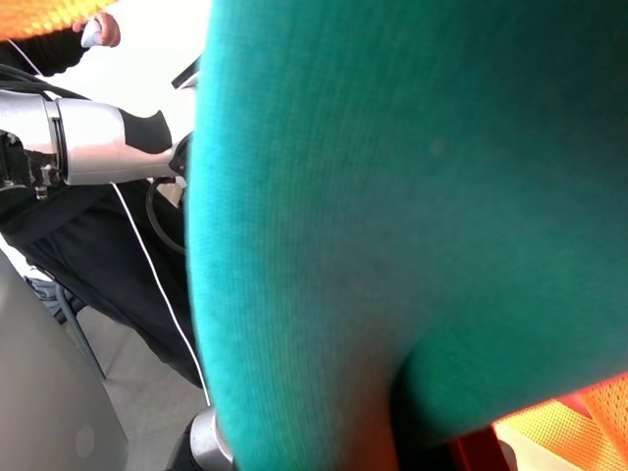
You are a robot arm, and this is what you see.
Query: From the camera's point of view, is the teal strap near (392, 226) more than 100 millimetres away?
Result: nope
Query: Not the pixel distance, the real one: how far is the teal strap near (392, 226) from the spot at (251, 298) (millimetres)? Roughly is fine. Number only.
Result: 23
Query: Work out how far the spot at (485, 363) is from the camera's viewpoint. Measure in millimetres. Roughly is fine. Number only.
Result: 63
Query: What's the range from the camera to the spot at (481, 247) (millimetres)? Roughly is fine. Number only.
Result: 57
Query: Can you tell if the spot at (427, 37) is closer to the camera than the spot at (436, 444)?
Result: yep
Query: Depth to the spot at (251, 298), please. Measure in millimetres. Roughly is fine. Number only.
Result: 53
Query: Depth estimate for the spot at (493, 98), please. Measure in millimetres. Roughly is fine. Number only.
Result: 50
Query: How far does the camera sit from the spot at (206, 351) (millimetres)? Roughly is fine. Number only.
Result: 59
